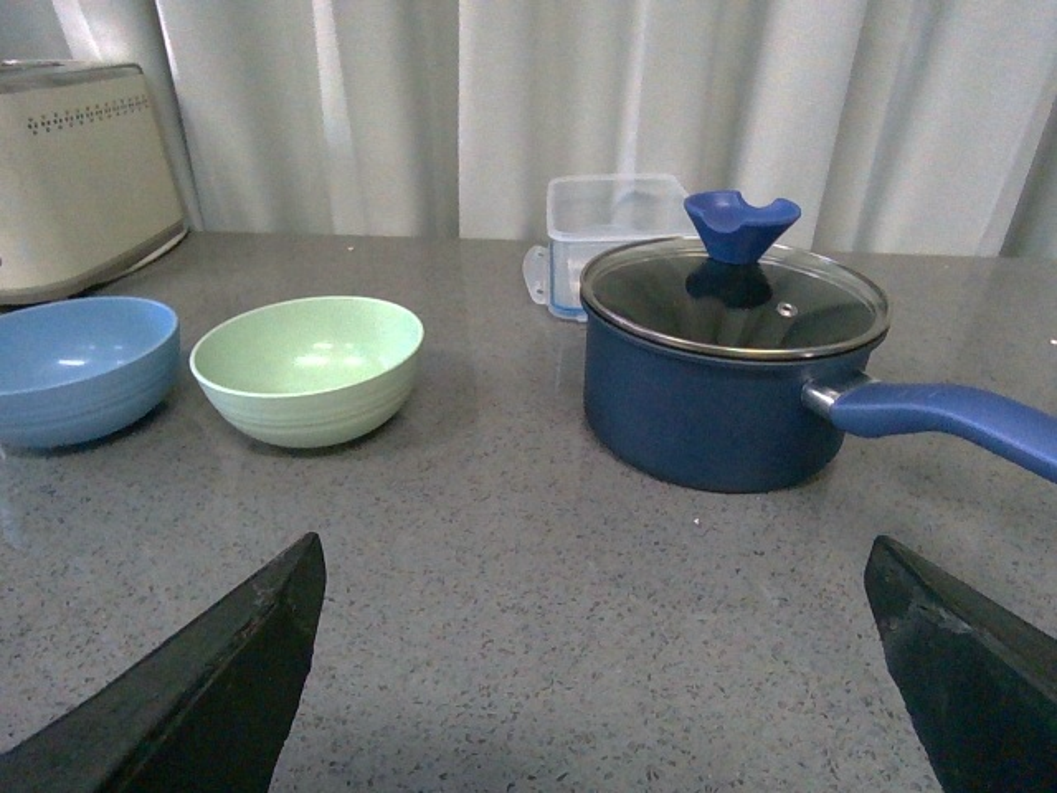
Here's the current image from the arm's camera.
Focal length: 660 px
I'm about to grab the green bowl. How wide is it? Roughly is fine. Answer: Something like 5 inches.
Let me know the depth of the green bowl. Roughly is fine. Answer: Somewhere near 17 inches.
